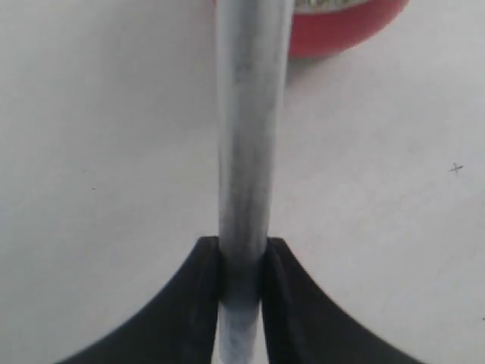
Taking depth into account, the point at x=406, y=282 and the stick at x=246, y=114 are 24.4 centimetres apart.
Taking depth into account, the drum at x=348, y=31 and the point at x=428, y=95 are 9.9 centimetres apart.
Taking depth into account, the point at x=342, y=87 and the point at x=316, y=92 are 1.9 centimetres apart.
